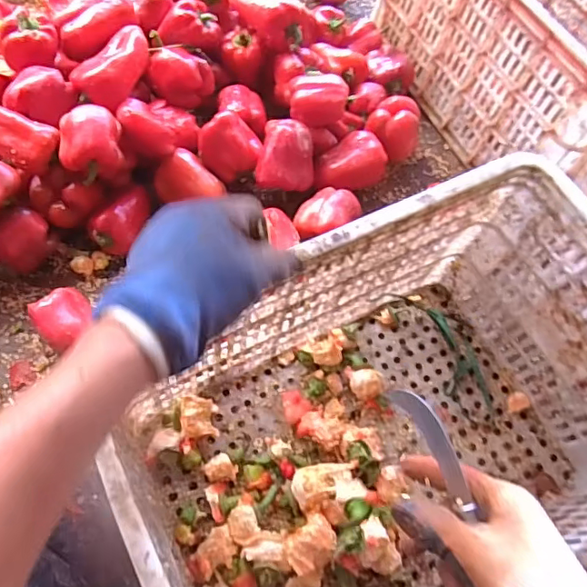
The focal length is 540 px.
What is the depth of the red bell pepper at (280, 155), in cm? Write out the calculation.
Endpoints: (284, 118), (284, 192)
Actual size ≈ 10.5 cm
Apparent size = 192 − 118 = 74 px
Distance from the camera = focal length × actual size / apparent size = 540 × 10.5 / 74 = 76.6 cm
